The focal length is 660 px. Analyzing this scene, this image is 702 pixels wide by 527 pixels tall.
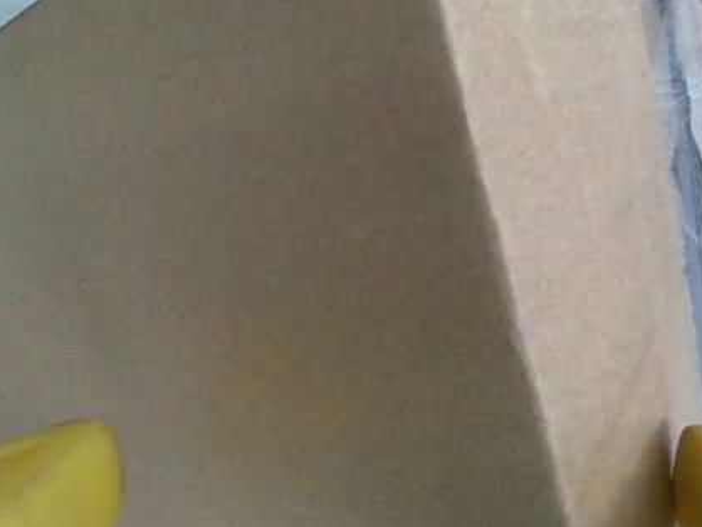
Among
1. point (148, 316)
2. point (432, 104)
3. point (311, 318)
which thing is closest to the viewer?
point (432, 104)

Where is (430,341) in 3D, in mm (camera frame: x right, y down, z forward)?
(9, 8, 70)

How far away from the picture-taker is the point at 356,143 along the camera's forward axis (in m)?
0.068

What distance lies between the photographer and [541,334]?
0.066m

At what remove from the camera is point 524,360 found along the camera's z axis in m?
0.064

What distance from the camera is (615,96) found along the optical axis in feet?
0.281

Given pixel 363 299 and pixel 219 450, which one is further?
pixel 219 450

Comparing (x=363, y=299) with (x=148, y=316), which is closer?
(x=363, y=299)

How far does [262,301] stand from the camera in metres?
0.086

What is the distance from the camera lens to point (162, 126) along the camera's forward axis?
8.6 cm

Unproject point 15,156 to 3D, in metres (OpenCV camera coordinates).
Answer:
(-0.057, -0.018, 0.113)

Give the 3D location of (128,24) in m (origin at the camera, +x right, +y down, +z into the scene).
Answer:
(-0.028, -0.031, 0.084)

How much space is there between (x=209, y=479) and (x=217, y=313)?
3.3cm

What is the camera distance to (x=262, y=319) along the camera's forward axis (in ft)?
0.285

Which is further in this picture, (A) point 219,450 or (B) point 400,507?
(A) point 219,450

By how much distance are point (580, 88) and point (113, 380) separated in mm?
90

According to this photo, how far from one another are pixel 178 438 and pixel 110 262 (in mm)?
31

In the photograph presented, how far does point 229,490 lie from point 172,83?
0.063 meters

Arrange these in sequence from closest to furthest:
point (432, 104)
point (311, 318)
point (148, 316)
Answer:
1. point (432, 104)
2. point (311, 318)
3. point (148, 316)

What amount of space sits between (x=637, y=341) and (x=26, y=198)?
10.1 centimetres

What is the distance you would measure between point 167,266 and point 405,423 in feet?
0.138

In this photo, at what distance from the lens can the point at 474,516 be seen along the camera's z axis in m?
0.076

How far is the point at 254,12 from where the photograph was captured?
0.231 ft
